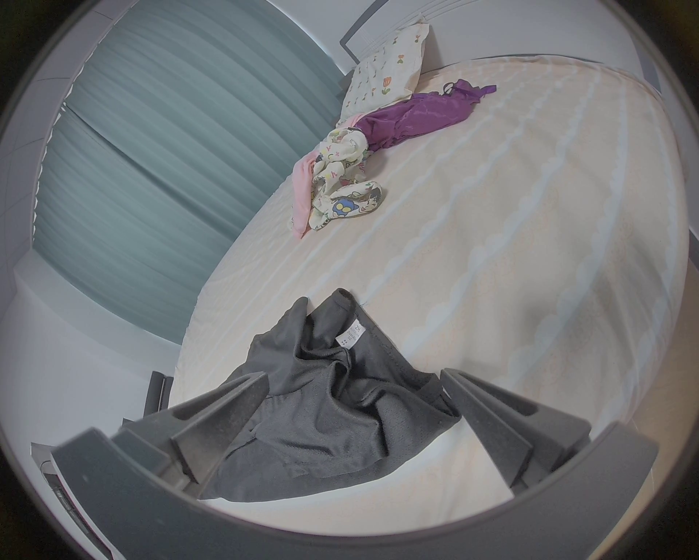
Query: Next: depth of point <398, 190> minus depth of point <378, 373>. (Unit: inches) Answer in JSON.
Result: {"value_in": 4.7}
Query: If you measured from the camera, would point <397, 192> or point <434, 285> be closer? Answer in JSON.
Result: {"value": "point <434, 285>"}
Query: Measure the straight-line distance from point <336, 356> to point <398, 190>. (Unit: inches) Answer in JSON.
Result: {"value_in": 9.6}
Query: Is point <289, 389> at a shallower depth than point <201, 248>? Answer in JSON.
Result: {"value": true}
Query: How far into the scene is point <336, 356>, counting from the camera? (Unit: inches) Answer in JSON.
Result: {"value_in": 6.8}
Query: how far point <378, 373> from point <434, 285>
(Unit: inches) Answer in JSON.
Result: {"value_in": 3.6}
